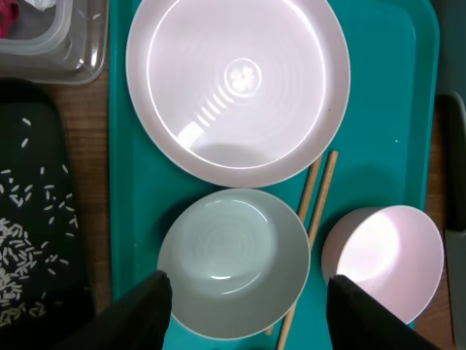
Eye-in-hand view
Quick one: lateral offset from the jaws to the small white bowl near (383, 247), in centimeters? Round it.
Right: 14 centimeters.
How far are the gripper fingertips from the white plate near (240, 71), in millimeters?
210 millimeters.
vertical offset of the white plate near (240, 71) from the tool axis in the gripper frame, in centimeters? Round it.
Up: 3 centimeters.
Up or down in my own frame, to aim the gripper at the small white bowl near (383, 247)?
Down.
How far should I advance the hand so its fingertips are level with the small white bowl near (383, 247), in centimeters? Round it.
19 centimeters.
